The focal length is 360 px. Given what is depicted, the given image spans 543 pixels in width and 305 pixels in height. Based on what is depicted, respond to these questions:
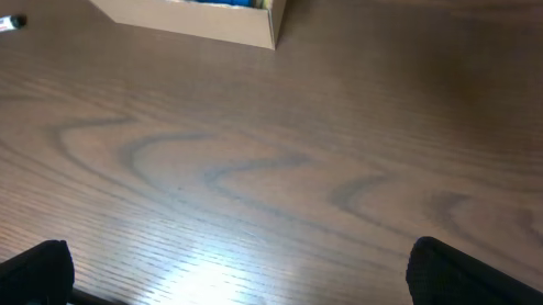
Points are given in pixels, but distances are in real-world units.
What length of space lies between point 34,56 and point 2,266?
424 mm

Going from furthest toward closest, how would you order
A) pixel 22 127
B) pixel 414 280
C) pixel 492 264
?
pixel 22 127, pixel 492 264, pixel 414 280

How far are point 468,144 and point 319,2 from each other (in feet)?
0.692

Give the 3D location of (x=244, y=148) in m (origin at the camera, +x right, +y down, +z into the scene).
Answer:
(-0.030, -0.004, 0.382)

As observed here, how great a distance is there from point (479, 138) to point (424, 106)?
0.197 feet

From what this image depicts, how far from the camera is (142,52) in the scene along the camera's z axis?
392mm

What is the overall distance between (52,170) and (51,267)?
14.39 inches

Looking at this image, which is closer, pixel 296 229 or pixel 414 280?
pixel 414 280

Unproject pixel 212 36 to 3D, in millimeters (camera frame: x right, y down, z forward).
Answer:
(-65, -127, 381)

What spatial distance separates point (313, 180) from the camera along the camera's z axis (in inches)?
14.84

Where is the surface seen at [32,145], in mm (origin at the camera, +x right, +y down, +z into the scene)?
(-281, -8, 392)

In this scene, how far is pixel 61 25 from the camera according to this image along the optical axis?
399mm

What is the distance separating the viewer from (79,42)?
1.300ft

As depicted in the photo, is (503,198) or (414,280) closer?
(414,280)

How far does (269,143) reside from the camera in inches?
14.99

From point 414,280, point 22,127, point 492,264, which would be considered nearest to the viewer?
point 414,280

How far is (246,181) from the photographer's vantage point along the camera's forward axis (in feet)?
1.246

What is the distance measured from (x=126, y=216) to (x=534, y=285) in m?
0.408

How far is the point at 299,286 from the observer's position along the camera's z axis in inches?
14.65

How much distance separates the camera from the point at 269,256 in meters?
0.375

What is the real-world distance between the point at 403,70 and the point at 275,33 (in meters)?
0.140

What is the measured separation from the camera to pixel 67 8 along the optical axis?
39.9 centimetres
